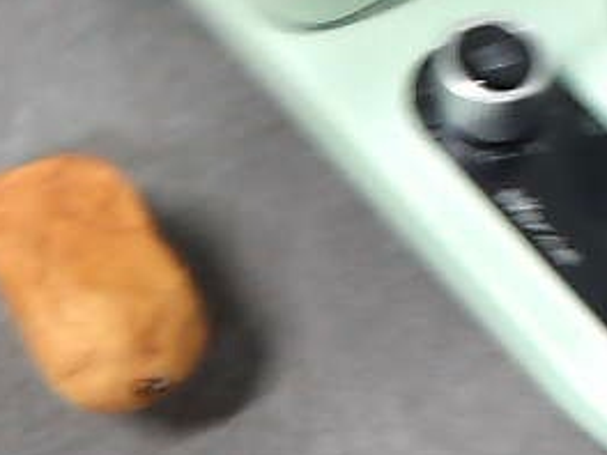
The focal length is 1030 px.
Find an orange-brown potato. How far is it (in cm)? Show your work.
Position in the image: (86, 281)
Opposite edges: (26, 164), (158, 398)
Size in the image = √((158 - 26)² + (398 - 164)²) = 269 px
True size ≈ 8.2 cm
Distance = focal length · true size / size in the image = 1030 · 8.2 / 269 = 31.4 cm
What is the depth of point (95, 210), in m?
0.304
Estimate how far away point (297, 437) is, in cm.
32.5
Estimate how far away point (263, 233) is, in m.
0.357
